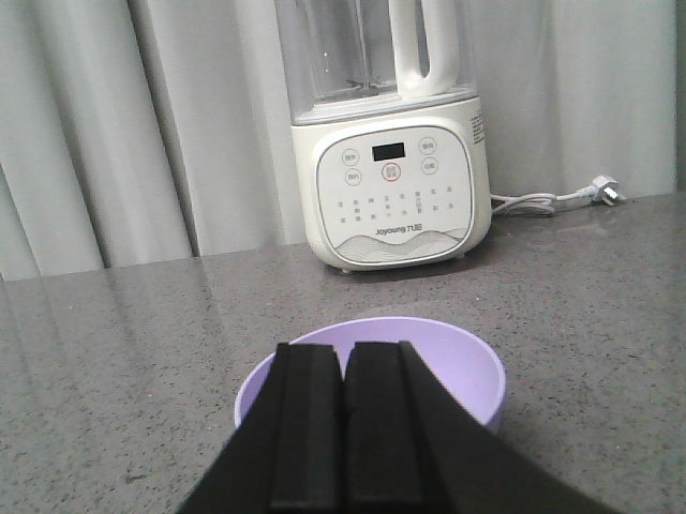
Which has the lower depth value, the surface at [26, 452] or the surface at [178, 272]? the surface at [26, 452]
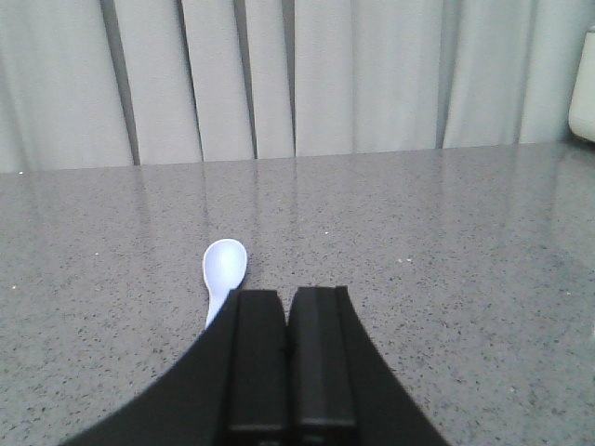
Which has the lower depth value, the surface at [148, 396] or the surface at [391, 320]? the surface at [148, 396]
